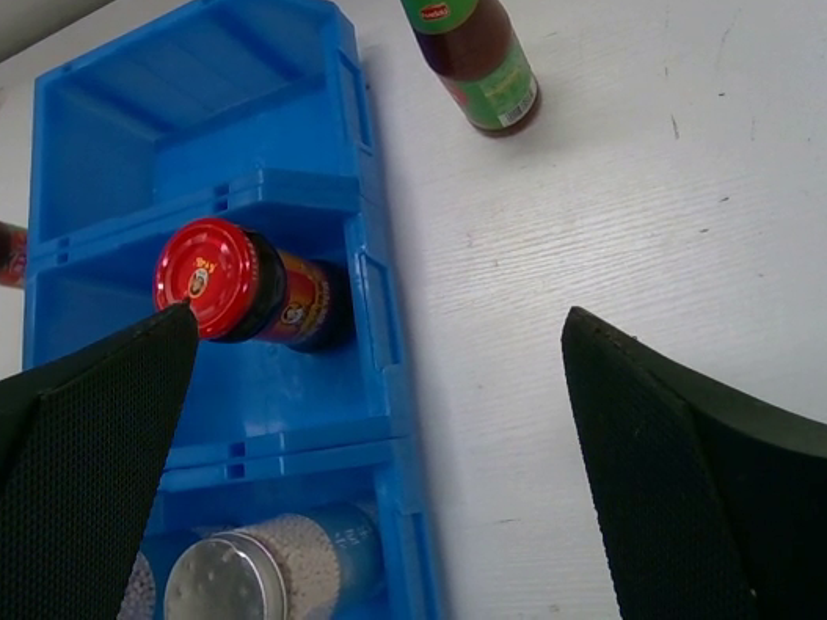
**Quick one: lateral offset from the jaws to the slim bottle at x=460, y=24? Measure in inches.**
1.3 to the right

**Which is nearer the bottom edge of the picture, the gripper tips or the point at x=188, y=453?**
the point at x=188, y=453

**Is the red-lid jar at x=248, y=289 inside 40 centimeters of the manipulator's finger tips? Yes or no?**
yes

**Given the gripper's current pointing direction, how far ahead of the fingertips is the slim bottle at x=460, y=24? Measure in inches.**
8.1

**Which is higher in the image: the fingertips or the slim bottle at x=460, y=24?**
the slim bottle at x=460, y=24

